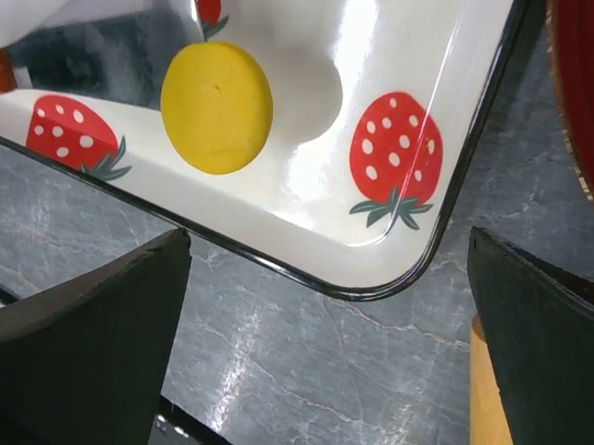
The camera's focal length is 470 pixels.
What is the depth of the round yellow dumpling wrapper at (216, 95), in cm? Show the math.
Physical span ~ 5.3 cm
Edges: (216, 42), (216, 173)
Apparent span = 173 - 42 = 131 px
Depth = focal length * physical span / apparent span = 470 * 5.3 / 131 = 19.0 cm
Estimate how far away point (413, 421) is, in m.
0.248
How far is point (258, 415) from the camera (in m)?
0.289
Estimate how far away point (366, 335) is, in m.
0.245
